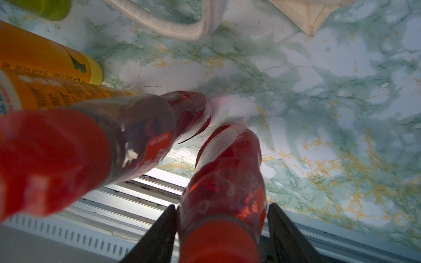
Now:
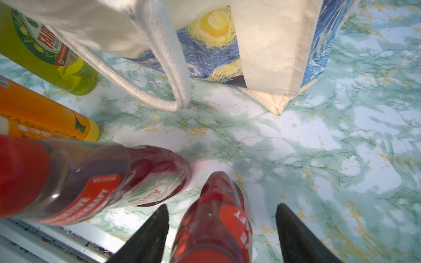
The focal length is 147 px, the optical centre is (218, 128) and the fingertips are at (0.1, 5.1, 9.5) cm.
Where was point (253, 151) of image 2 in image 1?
[277, 83]
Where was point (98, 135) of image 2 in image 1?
[101, 75]
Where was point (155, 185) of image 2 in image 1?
[191, 129]
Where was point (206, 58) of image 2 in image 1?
out of view
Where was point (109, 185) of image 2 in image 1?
[163, 143]
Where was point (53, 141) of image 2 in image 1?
[88, 104]
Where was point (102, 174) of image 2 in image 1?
[156, 135]
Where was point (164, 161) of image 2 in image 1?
[199, 108]
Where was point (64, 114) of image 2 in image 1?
[56, 52]
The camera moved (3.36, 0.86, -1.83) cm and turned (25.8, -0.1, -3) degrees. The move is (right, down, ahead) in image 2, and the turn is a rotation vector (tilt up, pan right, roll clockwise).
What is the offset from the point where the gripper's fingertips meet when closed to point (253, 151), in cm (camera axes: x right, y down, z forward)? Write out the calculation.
Match in image 1: (277, 83)
Lens distortion: small
Corrected for the turn = (277, 83) rotated by (-25.8, 0.1, 3) degrees = (276, 154)
Shift in x = 276 - 253 = 23 px
Pixels from centre = 276 - 218 = 58 px
Depth = (focal length * move right - pixels from centre * move ahead) / shift = (147 * 3.36 - 58 * (-1.83)) / 23 = (493.92 - (-106.14)) / 23 = 600.06 / 23 = 26.1 cm
Right of the camera ≈ 6.3 cm
Down from the camera ≈ 3.8 cm
From the fingertips = (right, down, depth) - fingertips = (6.3, 3.8, 26.1) - (0.1, 5.1, 9.5) = (6.2, -1.3, 16.6) cm
Between the fingers? no
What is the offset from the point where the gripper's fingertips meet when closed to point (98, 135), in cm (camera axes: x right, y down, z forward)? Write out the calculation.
Match in image 1: (101, 75)
Lens distortion: small, but non-square pixels can throw off triangulation
Depth ≈ 24.9 cm
Right of the camera ≈ -20.5 cm
Down from the camera ≈ 1.1 cm
From the fingertips = (right, down, depth) - fingertips = (-20.5, 1.1, 24.9) - (0.1, 5.1, 9.5) = (-20.6, -4.0, 15.4) cm
Between the fingers? no
